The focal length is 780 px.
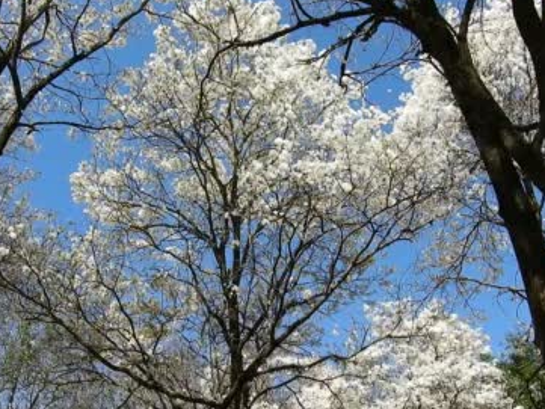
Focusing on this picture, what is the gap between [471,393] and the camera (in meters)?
16.7

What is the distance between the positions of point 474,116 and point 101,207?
726 cm

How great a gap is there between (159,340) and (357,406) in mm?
9012

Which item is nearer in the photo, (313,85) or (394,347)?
(313,85)

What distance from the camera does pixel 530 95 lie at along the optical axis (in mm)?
7391

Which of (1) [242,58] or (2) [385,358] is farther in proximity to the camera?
(2) [385,358]

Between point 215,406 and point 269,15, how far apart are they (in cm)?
577

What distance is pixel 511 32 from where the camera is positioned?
927 cm

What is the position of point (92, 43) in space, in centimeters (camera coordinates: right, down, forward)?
(-175, -157, 755)

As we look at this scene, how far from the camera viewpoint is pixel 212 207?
9195mm

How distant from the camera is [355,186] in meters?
8.72

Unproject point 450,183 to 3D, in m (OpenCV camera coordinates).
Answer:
(1.84, -0.22, 8.14)

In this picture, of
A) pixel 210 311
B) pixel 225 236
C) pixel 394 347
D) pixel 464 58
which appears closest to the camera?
pixel 464 58

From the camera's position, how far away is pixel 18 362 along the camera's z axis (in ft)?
48.6

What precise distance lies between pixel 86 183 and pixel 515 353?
1924cm

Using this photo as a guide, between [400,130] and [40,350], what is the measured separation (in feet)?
25.5

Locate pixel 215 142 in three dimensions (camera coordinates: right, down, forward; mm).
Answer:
(-731, -787, 9906)

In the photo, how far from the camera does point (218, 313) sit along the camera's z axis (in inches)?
317

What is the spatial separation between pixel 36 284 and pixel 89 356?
3.52 feet

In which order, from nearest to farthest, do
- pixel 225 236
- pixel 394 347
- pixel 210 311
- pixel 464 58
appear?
pixel 464 58, pixel 210 311, pixel 225 236, pixel 394 347

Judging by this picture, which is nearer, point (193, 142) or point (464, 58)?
point (464, 58)

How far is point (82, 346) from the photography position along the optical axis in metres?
7.33

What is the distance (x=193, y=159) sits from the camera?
9896 mm
